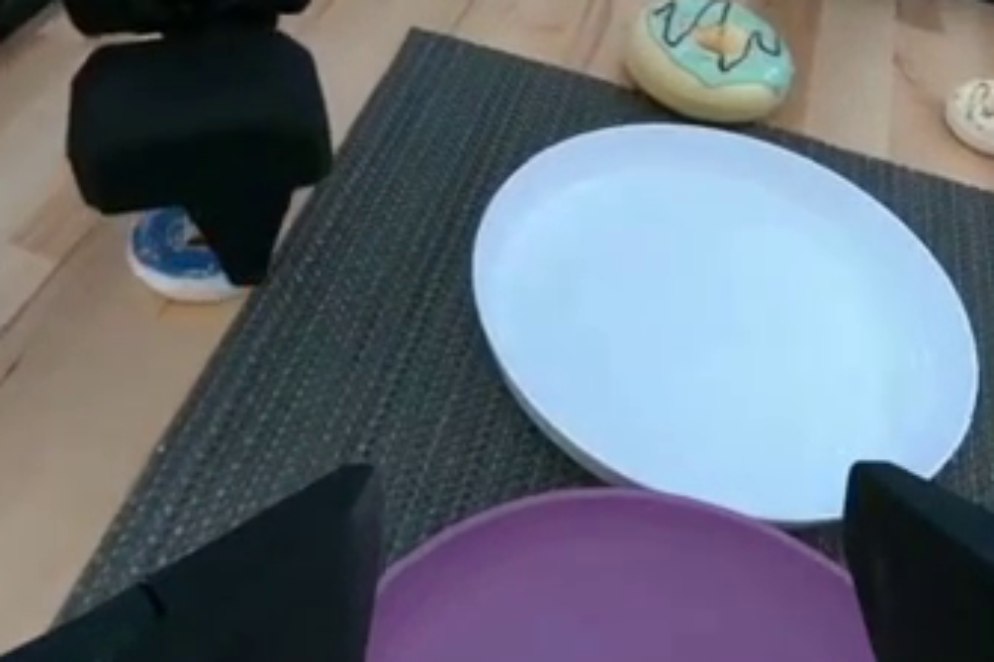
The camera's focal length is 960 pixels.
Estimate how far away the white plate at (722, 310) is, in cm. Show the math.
Actual size ≈ 19.3 cm
Edge pixels: (477, 259), (978, 382)
Size in pixels = √((978 − 477)² + (382 − 259)²) = 516 px
Distance = focal length × actual size / size in pixels = 960 × 19.3 / 516 = 35.9 cm
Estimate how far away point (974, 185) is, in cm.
47.6
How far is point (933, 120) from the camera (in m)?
0.51
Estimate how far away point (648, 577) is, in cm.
29.4
